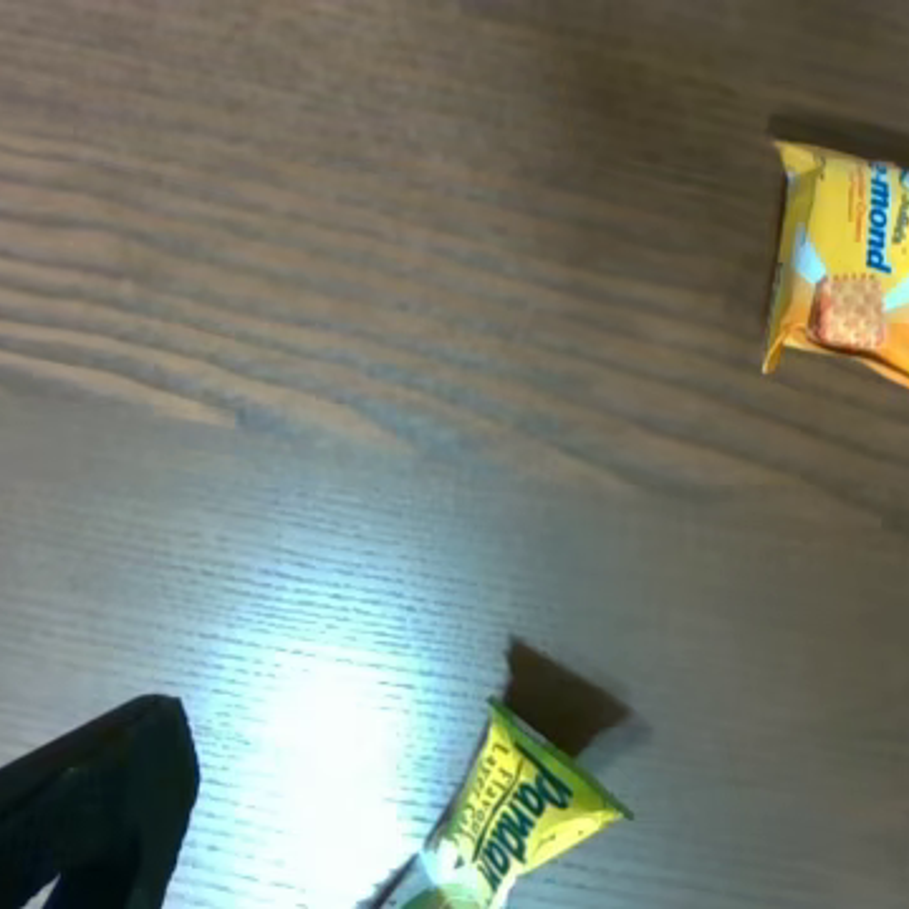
If the green packet at pixel (534, 804) were pushed straight toward the yellow biscuit packet at pixel (869, 210), which way would it move from the camera's view, left or right?
right

In a mirrored copy of the camera image, which side of the yellow biscuit packet at pixel (869, 210) would the green packet at pixel (534, 804) appear on: right or left?
right

Which of the yellow biscuit packet at pixel (869, 210) or the green packet at pixel (534, 804) sits with a smaller gap to the image's upper border?
the yellow biscuit packet

